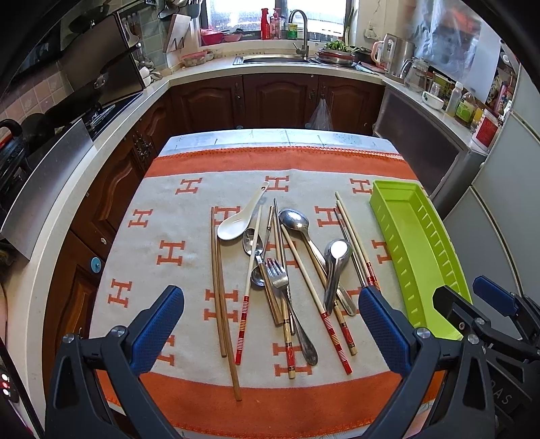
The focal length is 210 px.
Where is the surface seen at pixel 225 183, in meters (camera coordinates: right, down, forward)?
(-0.084, -0.088, 0.386)

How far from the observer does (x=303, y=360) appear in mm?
212

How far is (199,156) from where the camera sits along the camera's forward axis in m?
0.44

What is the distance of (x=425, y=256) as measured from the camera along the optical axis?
0.29 meters

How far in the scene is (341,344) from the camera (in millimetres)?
222

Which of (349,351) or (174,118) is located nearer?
(349,351)

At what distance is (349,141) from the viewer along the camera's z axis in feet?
1.62

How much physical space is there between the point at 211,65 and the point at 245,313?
116.3 centimetres

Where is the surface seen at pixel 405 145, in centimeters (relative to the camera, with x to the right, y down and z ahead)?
(62.4, -38.3, 74.3)

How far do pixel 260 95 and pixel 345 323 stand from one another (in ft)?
3.22

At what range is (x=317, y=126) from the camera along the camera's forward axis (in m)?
0.95

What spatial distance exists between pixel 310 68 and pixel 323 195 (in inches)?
30.42

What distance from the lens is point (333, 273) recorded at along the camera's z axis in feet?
0.86

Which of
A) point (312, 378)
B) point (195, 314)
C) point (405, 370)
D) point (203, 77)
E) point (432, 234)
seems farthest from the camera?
point (203, 77)

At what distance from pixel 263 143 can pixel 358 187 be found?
24.8cm

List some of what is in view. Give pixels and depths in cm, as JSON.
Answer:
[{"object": "table", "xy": [152, 256], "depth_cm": 29.4}]

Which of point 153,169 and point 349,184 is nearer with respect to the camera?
point 349,184

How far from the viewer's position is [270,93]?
2.751 feet
